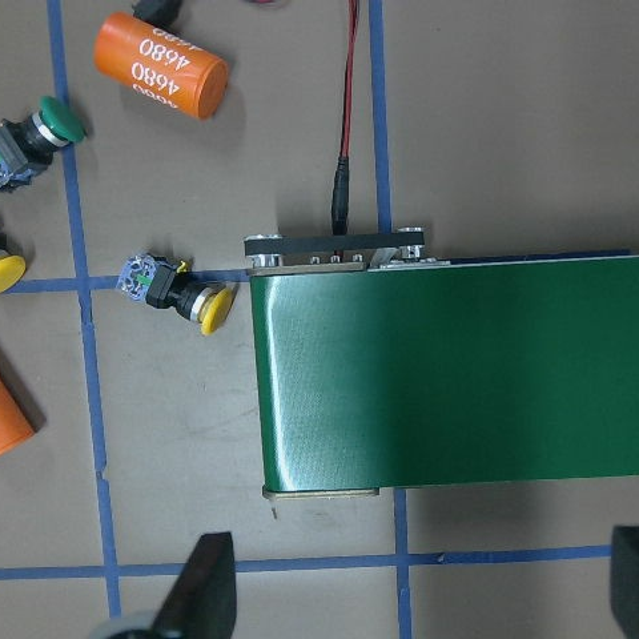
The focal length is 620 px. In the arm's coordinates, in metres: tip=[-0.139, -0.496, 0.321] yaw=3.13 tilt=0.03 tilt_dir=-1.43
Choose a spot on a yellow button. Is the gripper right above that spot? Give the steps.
Yellow button: pixel (0, 273)
Spot straight below the gripper: (393, 377)
Error right in the image ≈ -0.289 m
Error up in the image ≈ 0.078 m
Image right, in the arm's axes = (cos(yaw), sin(yaw)) = (cos(3.13), sin(3.13)) = (-1.000, 0.012)
Image up, in the arm's axes = (-sin(yaw), cos(yaw)) = (-0.012, -1.000)
Move = error right × image right + error up × image up = -0.289 × (-1.000, 0.012) + 0.078 × (-0.012, -1.000) = (0.288, -0.081) m
Target = tip + move = (-0.139, -0.496) + (0.288, -0.081) = (0.149, -0.577) m
Distance to move = √(0.288² + (-0.081)²) = 0.299 m
Lined up (within 0.02 m)? 0.299 ≥ 0.02, so no
